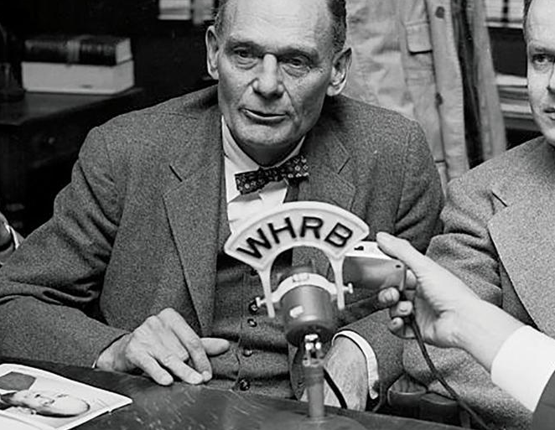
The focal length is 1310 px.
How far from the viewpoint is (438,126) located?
318cm

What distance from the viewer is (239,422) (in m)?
1.61

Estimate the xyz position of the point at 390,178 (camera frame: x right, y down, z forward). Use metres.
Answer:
(0.20, -0.06, 2.31)

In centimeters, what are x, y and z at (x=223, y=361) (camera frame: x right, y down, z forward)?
(-9, 24, 217)

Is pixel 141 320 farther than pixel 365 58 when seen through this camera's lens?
No

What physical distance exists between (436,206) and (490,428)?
22.3 inches

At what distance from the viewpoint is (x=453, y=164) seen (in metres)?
3.18

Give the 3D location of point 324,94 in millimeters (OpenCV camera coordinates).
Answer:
(80, -207, 2253)

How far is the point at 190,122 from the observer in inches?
90.1

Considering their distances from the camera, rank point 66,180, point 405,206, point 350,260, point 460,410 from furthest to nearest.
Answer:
1. point 66,180
2. point 405,206
3. point 460,410
4. point 350,260

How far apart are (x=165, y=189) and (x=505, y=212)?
1.87 ft

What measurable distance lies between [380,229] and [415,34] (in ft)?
3.14

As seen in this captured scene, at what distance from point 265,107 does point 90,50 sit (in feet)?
7.16

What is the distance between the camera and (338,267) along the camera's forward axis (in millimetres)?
1626

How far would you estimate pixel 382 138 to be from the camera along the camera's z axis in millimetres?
2335

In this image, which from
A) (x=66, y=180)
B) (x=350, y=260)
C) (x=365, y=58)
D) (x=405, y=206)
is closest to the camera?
(x=350, y=260)

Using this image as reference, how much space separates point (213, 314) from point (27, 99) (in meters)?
2.04

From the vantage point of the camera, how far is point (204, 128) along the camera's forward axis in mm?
2274

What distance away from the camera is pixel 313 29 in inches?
85.6

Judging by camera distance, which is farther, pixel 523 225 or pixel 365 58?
pixel 365 58

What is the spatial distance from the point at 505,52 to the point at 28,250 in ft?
10.4

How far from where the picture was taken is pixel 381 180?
231 cm

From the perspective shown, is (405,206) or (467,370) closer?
(467,370)
